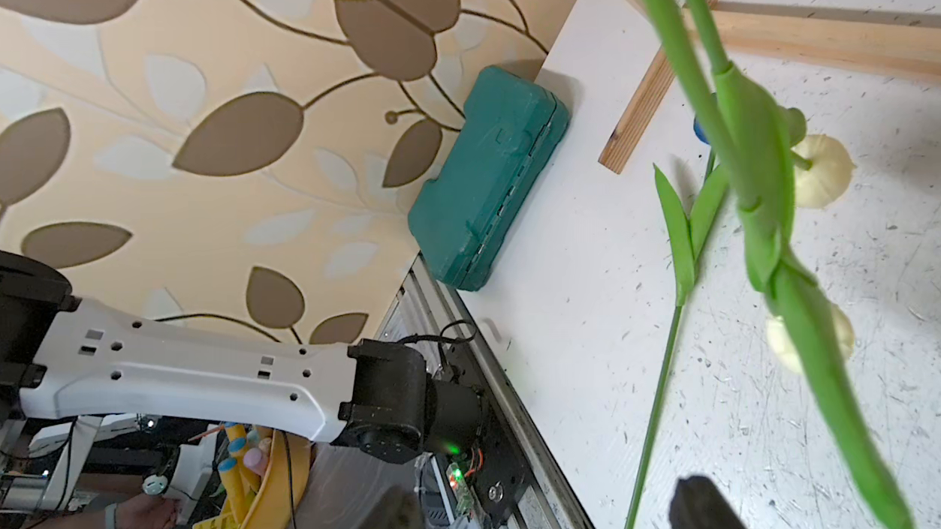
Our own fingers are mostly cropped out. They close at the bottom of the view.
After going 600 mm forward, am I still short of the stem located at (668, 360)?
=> nope
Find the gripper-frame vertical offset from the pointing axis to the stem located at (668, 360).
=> down: 15.9 cm
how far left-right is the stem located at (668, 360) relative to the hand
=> right: 9.4 cm
